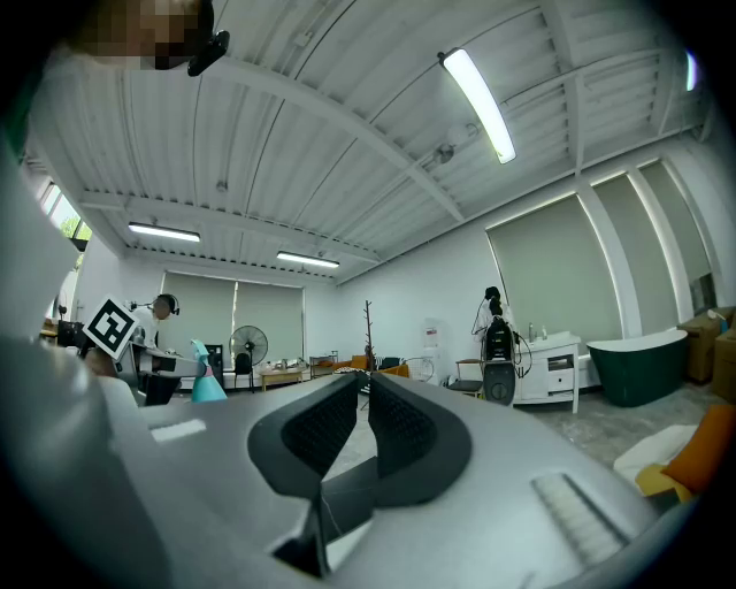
Distance of point (225, 327) from the lens? Give it in cm. Round it.
308 cm
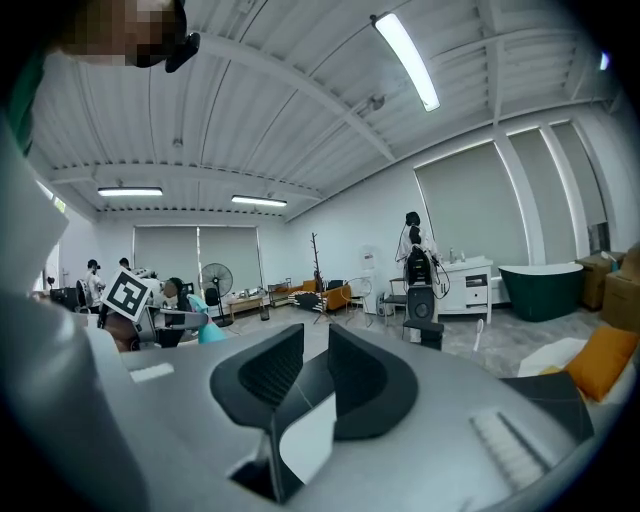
Distance of point (255, 205) from the lens? Give it in cm. Round it.
372 cm
